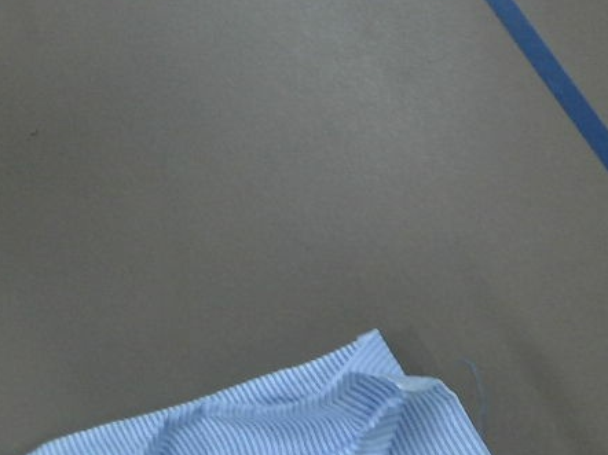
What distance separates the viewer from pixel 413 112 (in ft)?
0.921

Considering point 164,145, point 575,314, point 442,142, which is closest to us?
point 575,314

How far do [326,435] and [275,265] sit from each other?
0.240 feet

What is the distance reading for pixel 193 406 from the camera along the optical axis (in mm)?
267

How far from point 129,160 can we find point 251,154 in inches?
2.29

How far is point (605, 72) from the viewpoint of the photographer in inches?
10.59

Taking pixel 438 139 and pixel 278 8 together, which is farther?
pixel 278 8

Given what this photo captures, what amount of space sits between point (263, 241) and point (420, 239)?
0.224ft

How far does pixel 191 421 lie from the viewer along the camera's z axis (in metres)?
0.267

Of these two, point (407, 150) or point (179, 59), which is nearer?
point (407, 150)

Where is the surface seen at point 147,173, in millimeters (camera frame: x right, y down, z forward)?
(-72, -25, 297)

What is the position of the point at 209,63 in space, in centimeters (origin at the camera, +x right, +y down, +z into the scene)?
(-4.5, -7.8, 30.3)

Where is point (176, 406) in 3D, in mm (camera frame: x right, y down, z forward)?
(-53, 75, 269)

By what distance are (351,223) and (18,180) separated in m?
0.161

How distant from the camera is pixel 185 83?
30.4cm

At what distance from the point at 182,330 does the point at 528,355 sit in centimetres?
14.5

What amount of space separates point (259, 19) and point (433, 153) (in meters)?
0.106

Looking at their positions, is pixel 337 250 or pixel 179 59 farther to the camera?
pixel 179 59

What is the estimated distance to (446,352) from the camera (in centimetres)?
25.7

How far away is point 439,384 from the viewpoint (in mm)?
245

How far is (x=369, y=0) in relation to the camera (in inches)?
11.65

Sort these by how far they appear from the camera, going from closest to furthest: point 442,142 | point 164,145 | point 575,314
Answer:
point 575,314 < point 442,142 < point 164,145

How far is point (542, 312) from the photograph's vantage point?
0.253 metres
